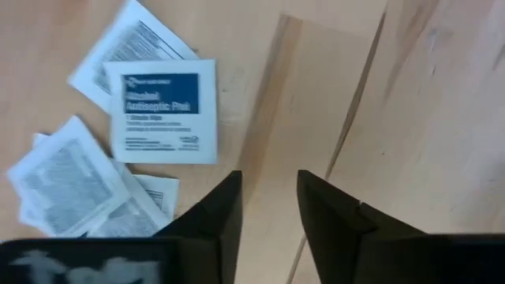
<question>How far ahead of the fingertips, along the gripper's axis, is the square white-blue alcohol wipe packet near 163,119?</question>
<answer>23 millimetres</answer>
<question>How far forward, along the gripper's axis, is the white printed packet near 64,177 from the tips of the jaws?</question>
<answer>17 millimetres</answer>
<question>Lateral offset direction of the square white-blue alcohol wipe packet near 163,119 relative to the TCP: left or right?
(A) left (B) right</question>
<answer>A</answer>
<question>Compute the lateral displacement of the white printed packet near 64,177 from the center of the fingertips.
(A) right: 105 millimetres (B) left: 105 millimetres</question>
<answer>B</answer>
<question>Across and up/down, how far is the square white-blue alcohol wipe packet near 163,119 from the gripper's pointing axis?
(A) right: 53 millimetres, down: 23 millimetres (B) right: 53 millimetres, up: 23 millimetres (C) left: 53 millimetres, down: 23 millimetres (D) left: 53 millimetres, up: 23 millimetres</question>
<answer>D</answer>
